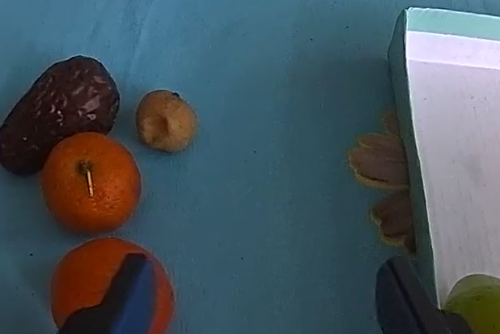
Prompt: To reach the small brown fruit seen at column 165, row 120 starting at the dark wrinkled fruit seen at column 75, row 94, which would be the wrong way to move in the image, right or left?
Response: Left

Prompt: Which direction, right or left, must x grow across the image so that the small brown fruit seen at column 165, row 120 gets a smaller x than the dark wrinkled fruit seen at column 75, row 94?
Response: Left

